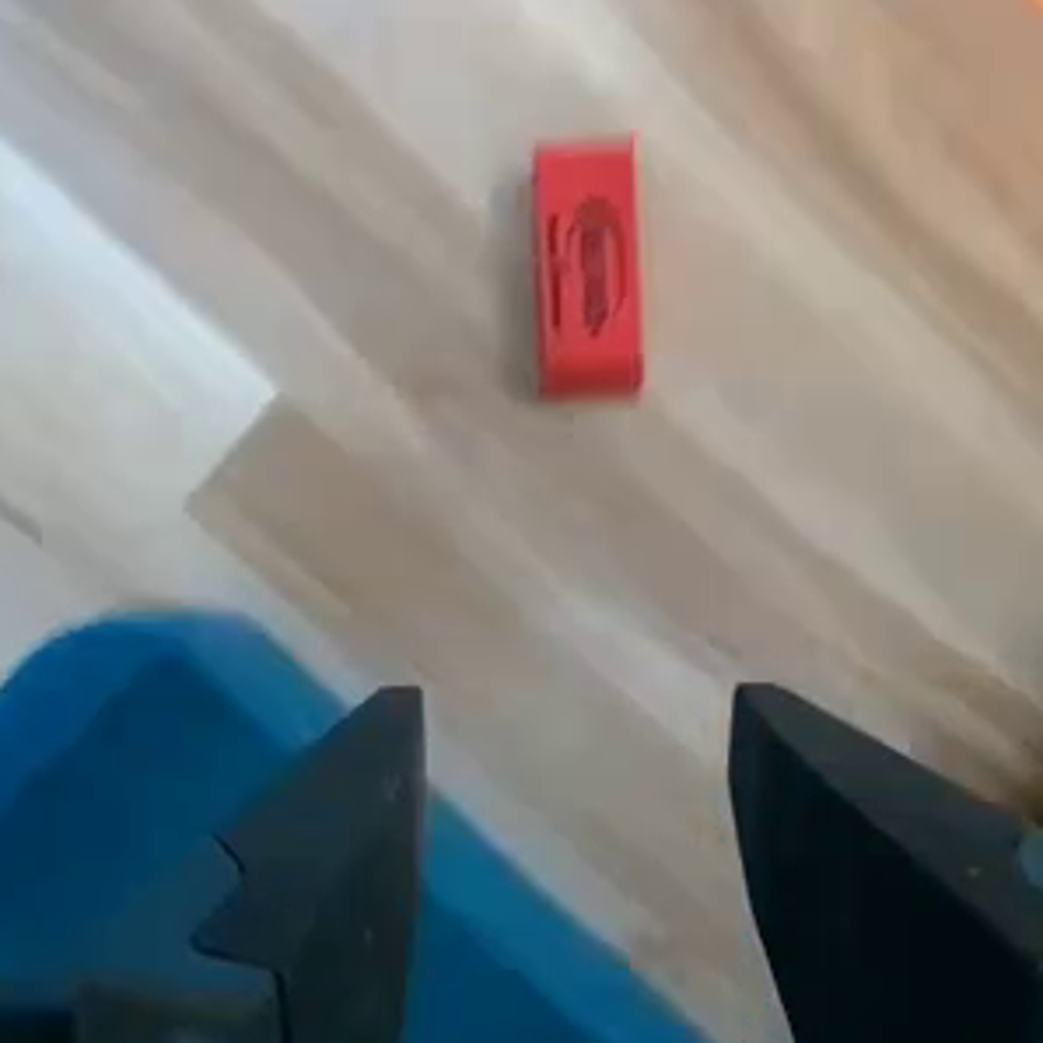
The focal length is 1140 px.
Can you tell whether the red eraser at (586, 264) is broader than 2 inches?
A: Yes
B: No
B
Length of the red eraser at (586, 264)?
A: 3 inches
B: 2 inches
B
